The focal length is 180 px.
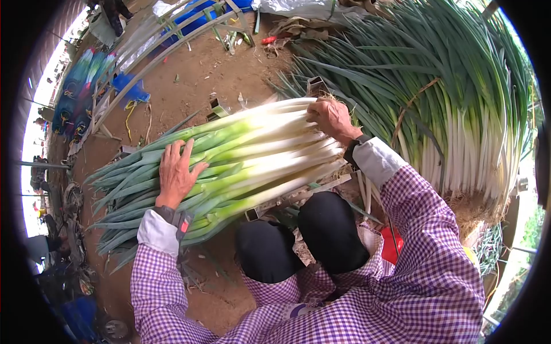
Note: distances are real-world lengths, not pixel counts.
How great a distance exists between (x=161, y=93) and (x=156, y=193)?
3.102 ft

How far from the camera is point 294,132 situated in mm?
467

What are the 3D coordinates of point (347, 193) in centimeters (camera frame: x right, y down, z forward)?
(31.0, 12.7, 78.2)

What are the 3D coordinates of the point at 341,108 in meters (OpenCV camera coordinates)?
(0.145, -0.139, 0.391)

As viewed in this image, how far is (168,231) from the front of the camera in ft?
0.912

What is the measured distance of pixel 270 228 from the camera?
34.5cm

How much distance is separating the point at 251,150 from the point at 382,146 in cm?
31.4

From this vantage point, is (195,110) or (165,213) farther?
(195,110)

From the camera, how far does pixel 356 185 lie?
0.755m

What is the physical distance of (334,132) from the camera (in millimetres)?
387

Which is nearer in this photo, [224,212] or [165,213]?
[165,213]

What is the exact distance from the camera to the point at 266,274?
299mm

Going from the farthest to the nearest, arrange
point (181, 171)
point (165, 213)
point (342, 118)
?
point (342, 118) > point (181, 171) > point (165, 213)

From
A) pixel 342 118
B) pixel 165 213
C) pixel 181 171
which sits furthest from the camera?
pixel 342 118

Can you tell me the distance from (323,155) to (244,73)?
2.441 feet

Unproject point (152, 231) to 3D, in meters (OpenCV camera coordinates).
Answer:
(-0.248, 0.126, 0.256)

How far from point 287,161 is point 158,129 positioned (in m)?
0.985

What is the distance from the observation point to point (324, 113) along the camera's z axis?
0.385 m

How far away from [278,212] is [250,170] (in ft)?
1.361

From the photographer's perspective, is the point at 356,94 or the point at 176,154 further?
the point at 356,94

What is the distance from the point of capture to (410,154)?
0.597 m

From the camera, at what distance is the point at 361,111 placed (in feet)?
2.071

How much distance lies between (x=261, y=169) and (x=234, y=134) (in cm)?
11.6
